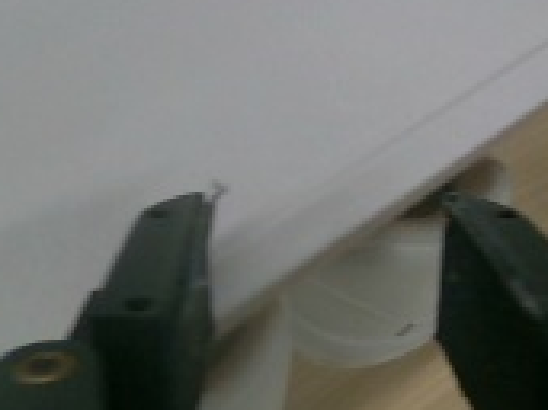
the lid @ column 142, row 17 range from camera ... 5.3 inches
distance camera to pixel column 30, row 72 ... 5.0 inches
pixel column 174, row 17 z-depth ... 5.3 inches
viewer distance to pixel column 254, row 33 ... 5.3 inches
